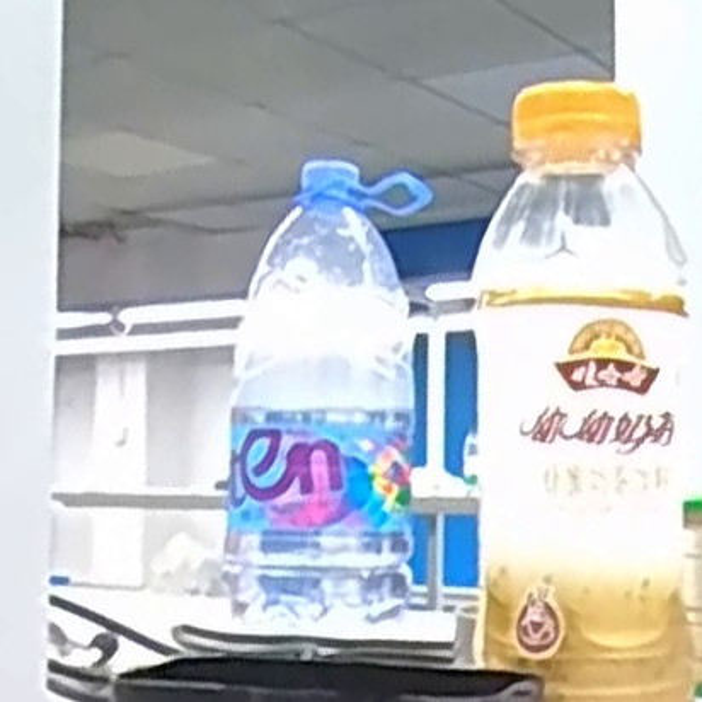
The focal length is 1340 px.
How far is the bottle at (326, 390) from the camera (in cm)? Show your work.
Edge pixels: (337, 158), (309, 619)
Physical span ≈ 24.6 cm
Span in pixels = √((337 - 309)² + (619 - 158)²) = 462 px
Distance from the camera = focal length · physical span / span in pixels = 1340 · 24.6 / 462 = 71.4 cm
